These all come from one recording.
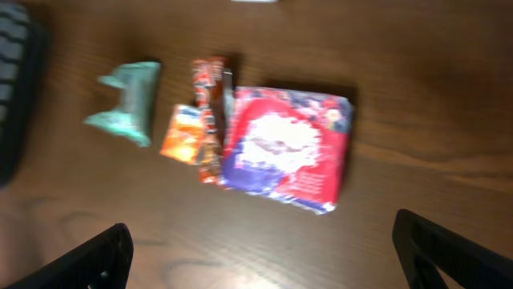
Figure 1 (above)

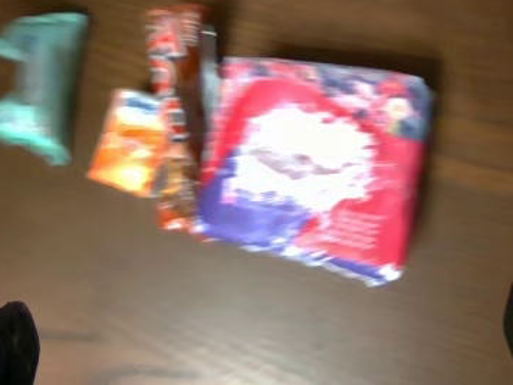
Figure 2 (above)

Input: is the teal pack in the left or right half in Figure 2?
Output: left
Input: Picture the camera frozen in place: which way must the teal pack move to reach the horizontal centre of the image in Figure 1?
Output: right
